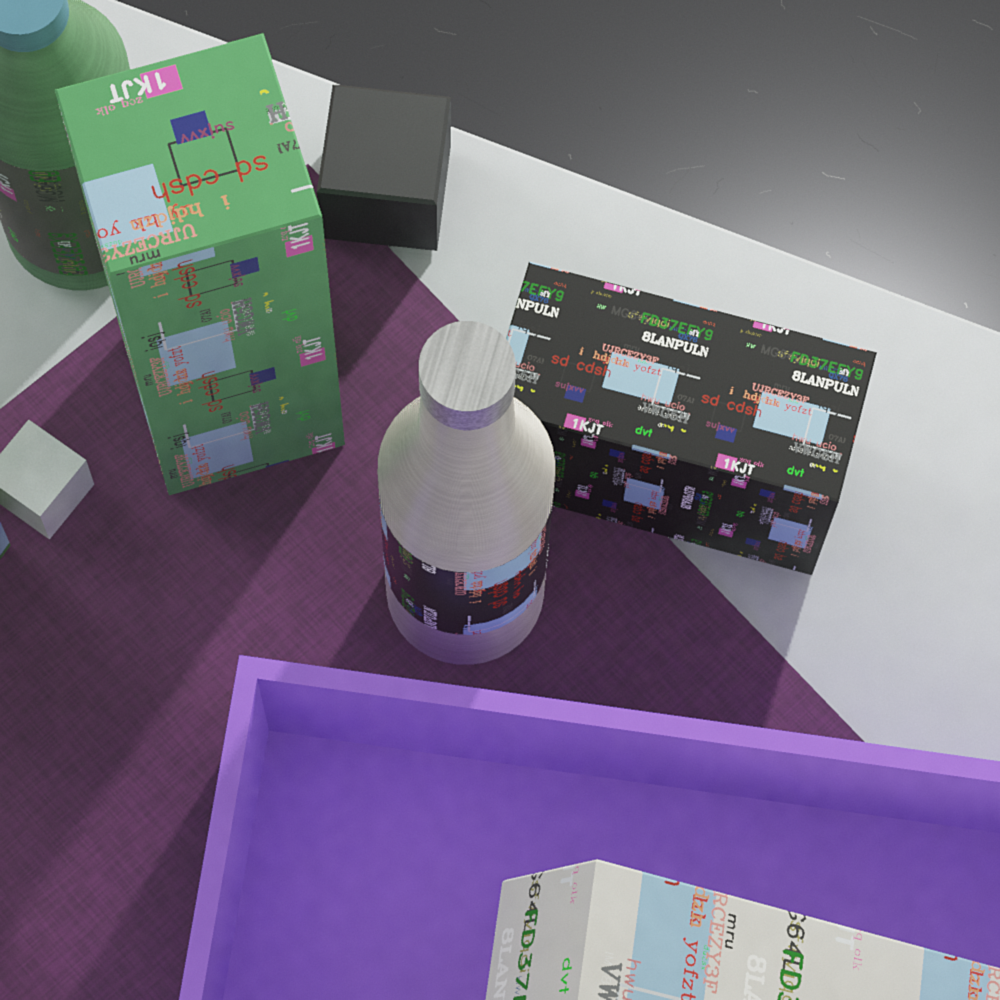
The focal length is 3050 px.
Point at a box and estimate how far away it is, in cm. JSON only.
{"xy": [211, 258], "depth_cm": 98.0}
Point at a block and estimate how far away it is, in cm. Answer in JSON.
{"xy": [384, 167], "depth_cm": 116.6}
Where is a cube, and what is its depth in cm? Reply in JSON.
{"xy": [42, 479], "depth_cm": 114.2}
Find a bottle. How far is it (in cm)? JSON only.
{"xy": [466, 502], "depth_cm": 99.9}
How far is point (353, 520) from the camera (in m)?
1.17
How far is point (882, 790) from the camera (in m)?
1.09
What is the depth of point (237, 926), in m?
1.11
